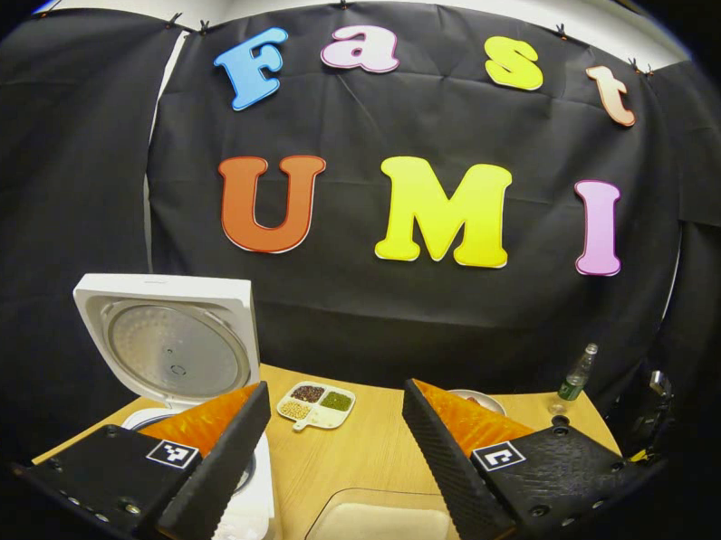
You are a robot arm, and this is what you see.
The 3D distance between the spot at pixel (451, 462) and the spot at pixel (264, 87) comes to 929 mm.
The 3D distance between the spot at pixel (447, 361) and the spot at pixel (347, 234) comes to 460 mm.
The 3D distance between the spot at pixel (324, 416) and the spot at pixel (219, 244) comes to 581 mm.
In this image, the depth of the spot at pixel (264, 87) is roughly 641 mm.
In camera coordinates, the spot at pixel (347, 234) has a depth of 718 mm.
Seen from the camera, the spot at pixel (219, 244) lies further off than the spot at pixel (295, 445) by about 311 mm.
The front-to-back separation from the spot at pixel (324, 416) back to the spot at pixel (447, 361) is 183 mm.
